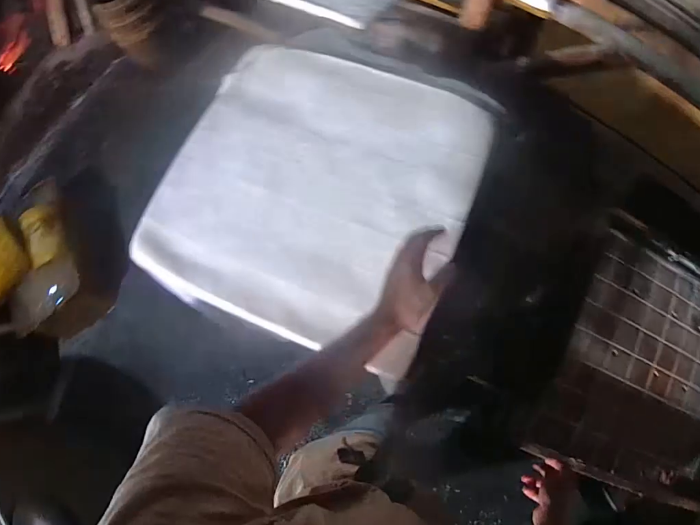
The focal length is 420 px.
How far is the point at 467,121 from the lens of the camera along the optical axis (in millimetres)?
690

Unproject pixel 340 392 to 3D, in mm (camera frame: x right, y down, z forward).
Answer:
(-13, 143, 451)

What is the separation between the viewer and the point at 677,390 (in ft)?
2.36

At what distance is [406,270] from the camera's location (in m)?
0.50

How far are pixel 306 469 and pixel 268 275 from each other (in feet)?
0.98

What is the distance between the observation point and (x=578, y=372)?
2.498 ft

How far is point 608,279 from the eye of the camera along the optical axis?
794 millimetres

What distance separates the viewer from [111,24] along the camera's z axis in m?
1.33

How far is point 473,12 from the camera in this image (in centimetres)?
84.2

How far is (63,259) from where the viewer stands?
4.062 ft

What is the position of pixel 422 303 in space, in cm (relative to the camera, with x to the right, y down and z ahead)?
(8.4, 4.9, 49.0)

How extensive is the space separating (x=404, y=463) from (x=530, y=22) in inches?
62.46

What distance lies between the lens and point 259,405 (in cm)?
38.7

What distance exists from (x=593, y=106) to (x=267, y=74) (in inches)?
48.97

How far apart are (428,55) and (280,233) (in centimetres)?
80.2

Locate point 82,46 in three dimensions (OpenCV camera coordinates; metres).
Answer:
(-1.563, -1.144, 1.790)

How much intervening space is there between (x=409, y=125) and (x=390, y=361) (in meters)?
0.39
